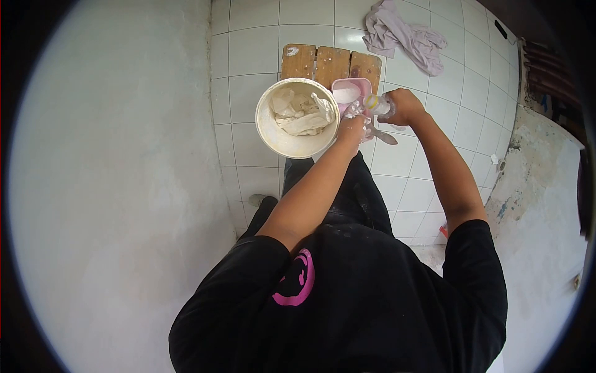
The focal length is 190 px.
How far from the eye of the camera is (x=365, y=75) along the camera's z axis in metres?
0.47

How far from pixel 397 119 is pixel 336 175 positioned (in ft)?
0.66

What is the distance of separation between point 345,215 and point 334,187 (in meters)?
0.17

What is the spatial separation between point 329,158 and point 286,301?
25.9 cm

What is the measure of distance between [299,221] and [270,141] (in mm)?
223

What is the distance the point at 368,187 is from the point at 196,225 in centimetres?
91.6

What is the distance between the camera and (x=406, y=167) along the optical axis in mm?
1178

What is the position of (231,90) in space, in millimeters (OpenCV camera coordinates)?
(-425, -618, 984)

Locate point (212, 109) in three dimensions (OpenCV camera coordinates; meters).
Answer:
(-0.565, -0.532, 1.044)

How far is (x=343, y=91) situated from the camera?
502 millimetres

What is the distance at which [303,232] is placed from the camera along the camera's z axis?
1.070ft

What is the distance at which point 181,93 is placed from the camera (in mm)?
696

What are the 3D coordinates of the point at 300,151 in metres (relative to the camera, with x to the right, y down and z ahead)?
(-0.002, -0.104, 0.482)

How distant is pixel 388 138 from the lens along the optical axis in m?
0.44

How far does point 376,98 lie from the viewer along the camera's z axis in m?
0.38

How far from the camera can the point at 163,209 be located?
0.69 meters

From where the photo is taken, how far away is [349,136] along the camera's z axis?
0.36m
